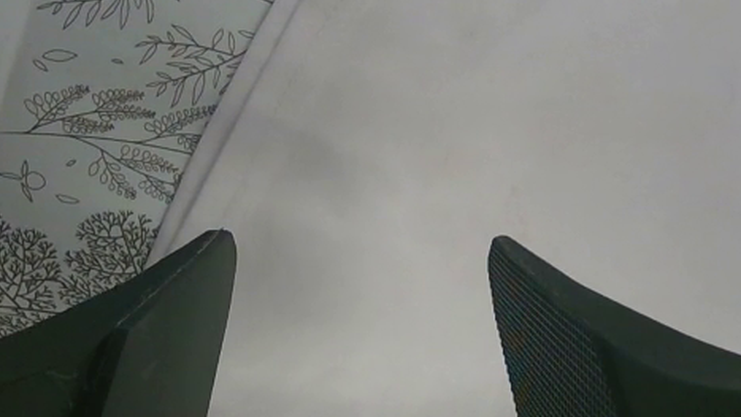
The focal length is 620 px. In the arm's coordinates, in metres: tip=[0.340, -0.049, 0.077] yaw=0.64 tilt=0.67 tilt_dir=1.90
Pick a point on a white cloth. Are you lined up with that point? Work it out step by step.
White cloth: at (510, 57)
Spot straight below the gripper: (314, 183)
Error right in the picture ≈ 0.066 m
Error up in the picture ≈ 0.040 m
Picture right, in the arm's axes = (cos(yaw), sin(yaw)) = (cos(0.64), sin(0.64)) = (0.802, 0.597)
Picture up, in the arm's axes = (-sin(yaw), cos(yaw)) = (-0.597, 0.802)
Move = error right * picture right + error up * picture up = 0.066 * (0.802, 0.597) + 0.040 * (-0.597, 0.802) = (0.029, 0.071) m
New position = tip + move = (0.340, -0.049) + (0.029, 0.071) = (0.369, 0.022) m
Distance to move = sqrt(0.029^2 + 0.071^2) = 0.077 m
Lined up (within 0.02 m)? 0.077 >= 0.02, so no
